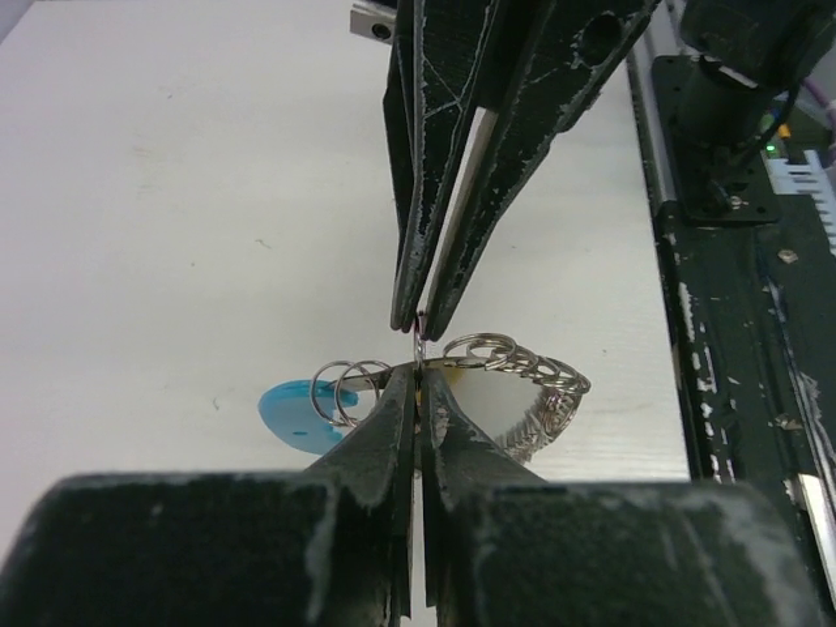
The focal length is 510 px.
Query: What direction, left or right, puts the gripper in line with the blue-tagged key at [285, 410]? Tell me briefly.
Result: Easy: left.
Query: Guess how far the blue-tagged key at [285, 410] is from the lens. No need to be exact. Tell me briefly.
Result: Maybe 18 centimeters.
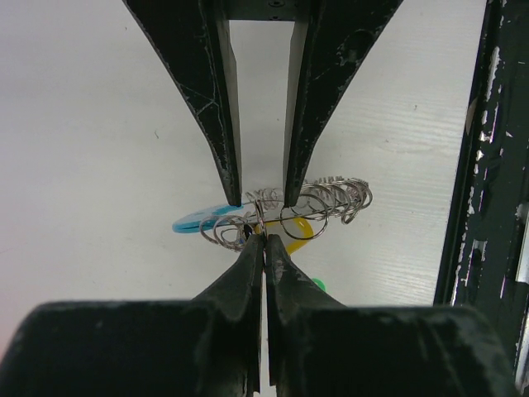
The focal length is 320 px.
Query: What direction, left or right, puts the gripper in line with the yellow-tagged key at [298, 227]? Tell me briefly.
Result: Easy: right.
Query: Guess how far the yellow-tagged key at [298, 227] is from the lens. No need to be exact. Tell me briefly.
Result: Maybe 16 centimeters.
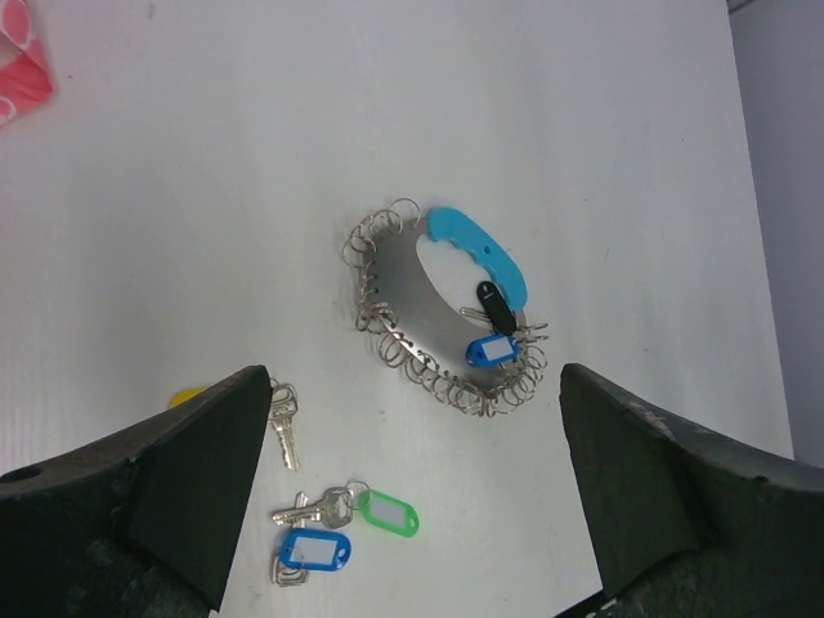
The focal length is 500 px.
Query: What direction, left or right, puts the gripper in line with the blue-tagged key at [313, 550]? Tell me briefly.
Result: Easy: left.
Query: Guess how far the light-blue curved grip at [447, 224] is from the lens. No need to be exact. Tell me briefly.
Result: Maybe 39 centimeters.
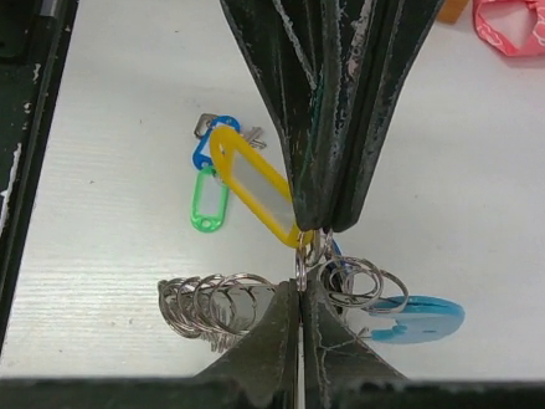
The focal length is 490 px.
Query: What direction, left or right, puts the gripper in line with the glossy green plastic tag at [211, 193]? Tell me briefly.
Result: Easy: left.
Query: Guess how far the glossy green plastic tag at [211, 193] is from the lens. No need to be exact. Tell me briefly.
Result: Maybe 34 centimeters.
